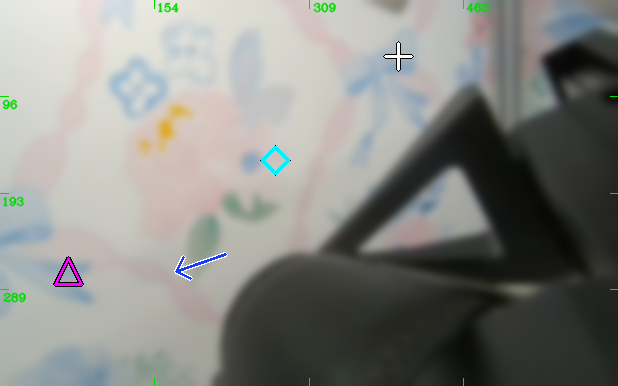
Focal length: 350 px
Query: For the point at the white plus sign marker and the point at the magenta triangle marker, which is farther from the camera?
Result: the point at the white plus sign marker
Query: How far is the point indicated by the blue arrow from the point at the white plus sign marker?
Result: 44.3 centimetres
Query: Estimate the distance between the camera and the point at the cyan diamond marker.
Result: 49.3 centimetres
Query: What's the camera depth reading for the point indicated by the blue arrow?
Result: 44.5 centimetres
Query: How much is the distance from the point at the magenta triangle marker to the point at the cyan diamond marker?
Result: 29.1 centimetres
